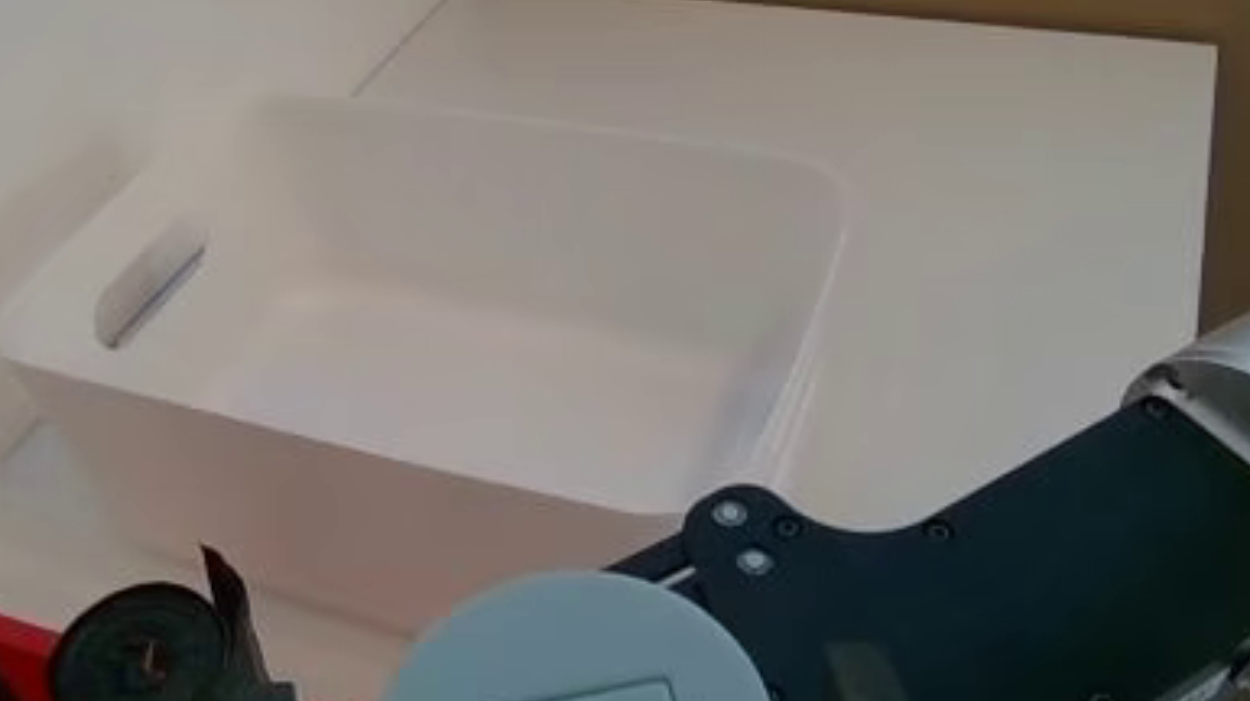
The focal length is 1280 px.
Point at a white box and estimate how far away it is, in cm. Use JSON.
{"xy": [433, 355], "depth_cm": 62.0}
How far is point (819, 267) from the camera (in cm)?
51.8
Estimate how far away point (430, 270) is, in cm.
62.4
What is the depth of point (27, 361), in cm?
47.2
